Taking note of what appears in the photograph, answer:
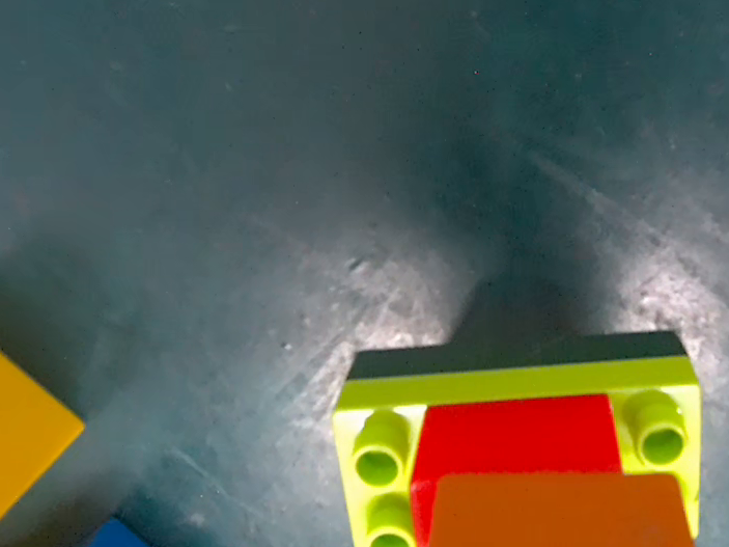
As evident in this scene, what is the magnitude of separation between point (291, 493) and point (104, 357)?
0.040 metres

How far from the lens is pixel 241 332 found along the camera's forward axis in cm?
13.1

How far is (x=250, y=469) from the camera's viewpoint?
14.1cm

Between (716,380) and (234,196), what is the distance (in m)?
0.087

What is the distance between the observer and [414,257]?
0.391 ft

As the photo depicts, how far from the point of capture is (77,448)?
14.7 cm

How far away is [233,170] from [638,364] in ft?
0.232

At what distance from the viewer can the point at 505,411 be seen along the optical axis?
10.4cm

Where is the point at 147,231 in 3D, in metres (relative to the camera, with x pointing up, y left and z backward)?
(0.007, 0.033, -0.128)

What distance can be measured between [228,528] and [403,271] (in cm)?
6.1

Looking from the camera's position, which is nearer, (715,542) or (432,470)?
(432,470)

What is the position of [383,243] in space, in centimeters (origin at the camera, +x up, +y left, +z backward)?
(0.5, -0.4, -12.0)

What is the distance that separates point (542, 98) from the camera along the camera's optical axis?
0.105 metres

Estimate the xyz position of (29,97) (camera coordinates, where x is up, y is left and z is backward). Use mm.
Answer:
(26, 48, -124)

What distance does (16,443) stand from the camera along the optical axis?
0.136 meters

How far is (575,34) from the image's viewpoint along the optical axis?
101 millimetres

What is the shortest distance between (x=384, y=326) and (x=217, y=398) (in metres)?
0.033

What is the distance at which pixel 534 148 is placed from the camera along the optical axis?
10.8cm

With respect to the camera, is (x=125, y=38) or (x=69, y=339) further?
(x=69, y=339)
